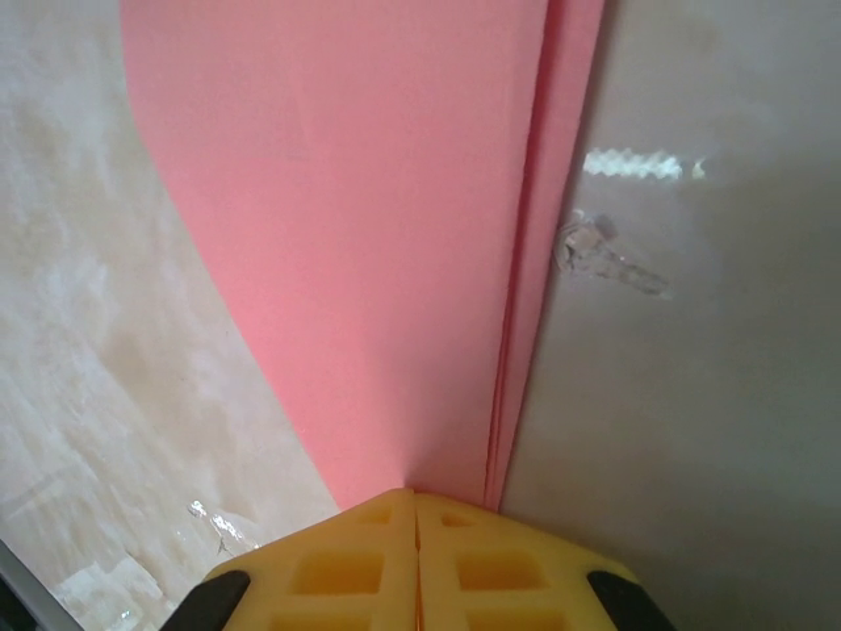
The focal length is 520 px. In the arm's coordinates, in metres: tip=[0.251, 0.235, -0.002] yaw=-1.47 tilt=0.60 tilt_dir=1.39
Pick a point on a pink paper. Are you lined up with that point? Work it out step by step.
Pink paper: at (337, 145)
Going straight down, the gripper lands at: (424, 516)
Error right in the picture ~ -0.013 m
Error up in the picture ~ 0.064 m
Picture right, in the arm's axes = (cos(yaw), sin(yaw)) = (cos(-1.47), sin(-1.47)) = (0.101, -0.995)
Picture up, in the arm's axes = (-sin(yaw), cos(yaw)) = (0.995, 0.101)
Move = error right * picture right + error up * picture up = -0.013 * (0.101, -0.995) + 0.064 * (0.995, 0.101) = (0.062, 0.019) m
Goal = tip + move = (0.251, 0.235) + (0.062, 0.019) = (0.313, 0.254) m
Length of the move = sqrt(0.062**2 + 0.019**2) = 0.065 m
Lined up (within 0.02 m)? 0.065 >= 0.02, so no
